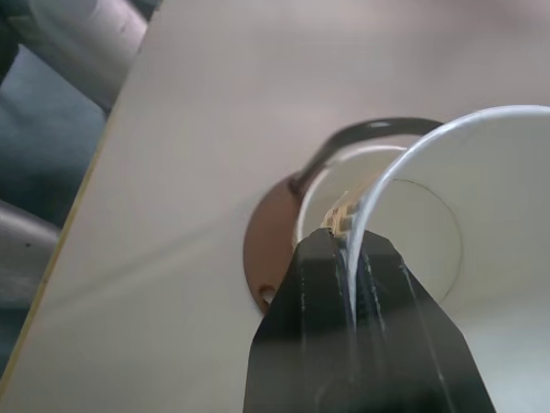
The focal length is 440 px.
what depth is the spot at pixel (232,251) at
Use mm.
Somewhere near 259 millimetres.

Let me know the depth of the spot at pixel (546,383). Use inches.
It's roughly 4 inches from the lens.

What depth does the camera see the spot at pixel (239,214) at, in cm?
About 26 centimetres from the camera.

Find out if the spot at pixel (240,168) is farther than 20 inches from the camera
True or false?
False.

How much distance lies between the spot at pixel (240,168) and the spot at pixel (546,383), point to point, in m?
About 0.20 metres.

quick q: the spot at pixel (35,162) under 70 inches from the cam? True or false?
True.

